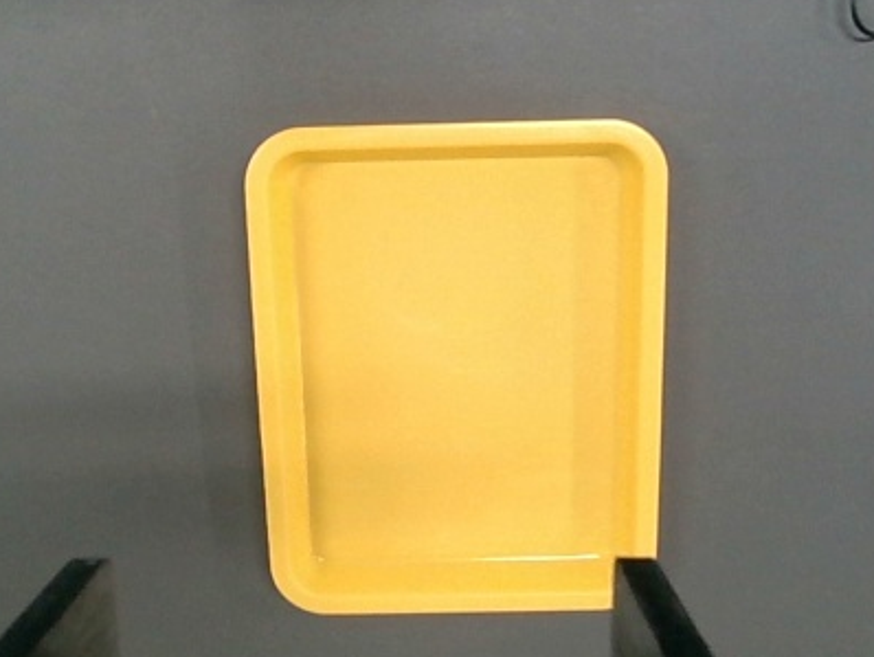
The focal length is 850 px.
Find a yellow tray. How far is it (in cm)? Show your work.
Pixel: (455, 363)
Edge pixels: (456, 124), (462, 612)
Size in the image = √((462 − 456)² + (612 − 124)²) = 488 px
Actual size ≈ 33.4 cm
Depth = focal length × actual size ÷ size in the image = 850 × 33.4 ÷ 488 = 58.2 cm
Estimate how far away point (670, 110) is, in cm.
54.5
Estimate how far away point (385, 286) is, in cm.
57.1
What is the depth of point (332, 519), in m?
0.605
